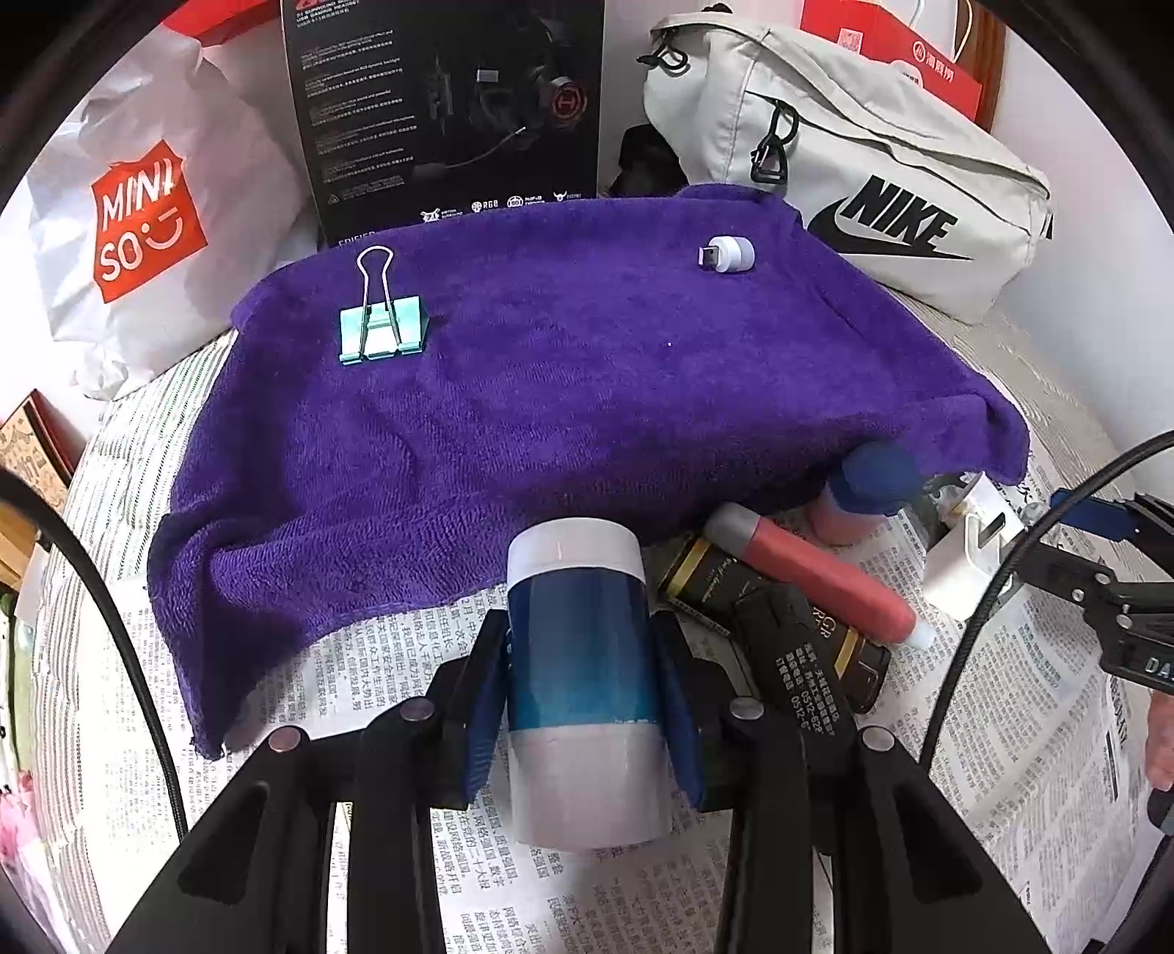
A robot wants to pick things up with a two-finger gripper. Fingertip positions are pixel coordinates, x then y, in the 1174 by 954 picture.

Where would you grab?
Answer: [[324, 334], [455, 327]]

